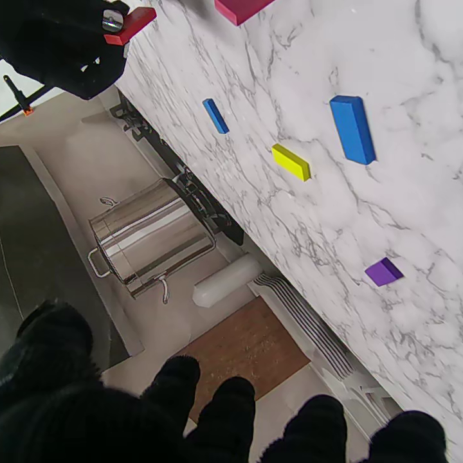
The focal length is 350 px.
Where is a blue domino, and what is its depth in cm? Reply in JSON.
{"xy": [347, 105], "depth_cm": 20.2}
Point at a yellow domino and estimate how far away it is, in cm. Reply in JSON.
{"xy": [287, 158], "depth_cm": 32.1}
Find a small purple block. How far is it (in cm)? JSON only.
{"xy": [381, 272], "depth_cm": 30.8}
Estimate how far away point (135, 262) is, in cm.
83.8
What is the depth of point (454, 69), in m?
0.142
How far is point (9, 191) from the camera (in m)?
1.019
